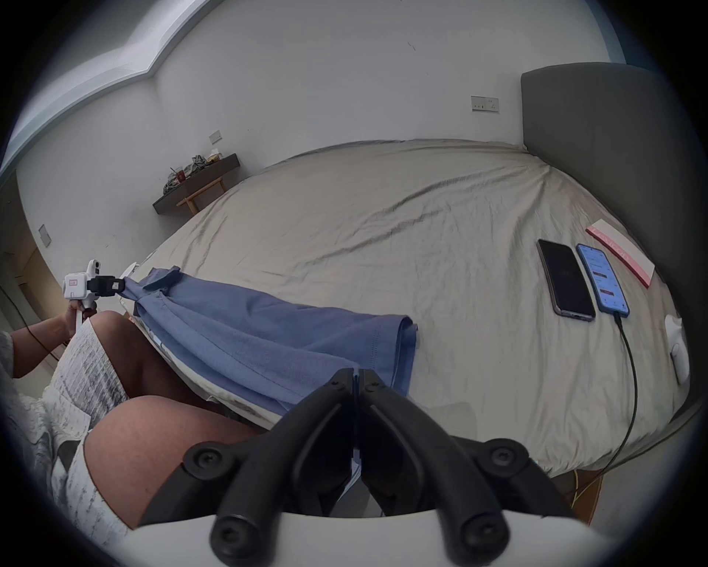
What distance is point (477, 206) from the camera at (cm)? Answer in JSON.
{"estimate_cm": 37.5}

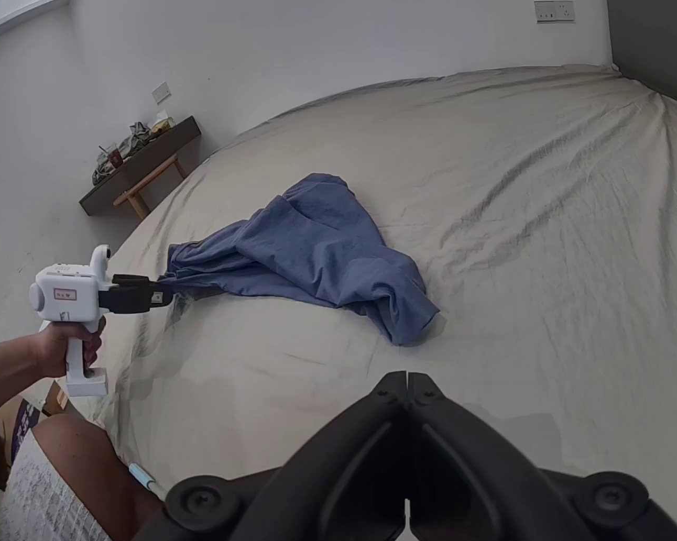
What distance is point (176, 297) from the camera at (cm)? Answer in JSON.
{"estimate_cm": 52.1}

